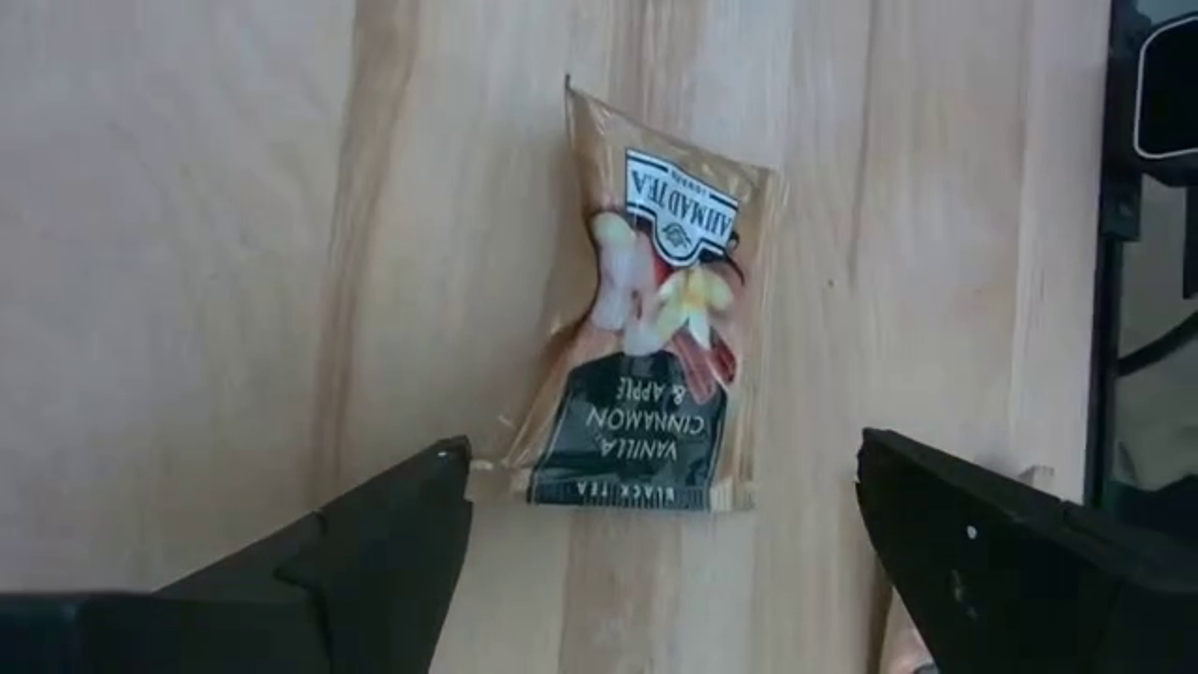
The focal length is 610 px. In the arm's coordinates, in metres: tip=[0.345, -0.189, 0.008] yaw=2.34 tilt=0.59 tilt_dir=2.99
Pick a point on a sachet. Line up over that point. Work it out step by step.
Sachet: at (646, 309)
Spot straight below the gripper: (644, 443)
Offset right in the picture: about 0.000 m
Offset up in the picture: about 0.025 m
Picture right, in the arm's axes = (cos(yaw), sin(yaw)) = (cos(2.34), sin(2.34)) = (-0.696, 0.718)
Picture up, in the arm's axes = (-sin(yaw), cos(yaw)) = (-0.718, -0.696)
Move = offset right * picture right + offset up * picture up = 0.000 * (-0.696, 0.718) + 0.025 * (-0.718, -0.696) = (-0.018, -0.017) m
Target = tip + move = (0.345, -0.189) + (-0.018, -0.017) = (0.327, -0.206) m
Length of the move = sqrt((-0.018)^2 + (-0.017)^2) = 0.025 m
Lined up before moving (within 0.02 m)? 0.025 >= 0.02, so no
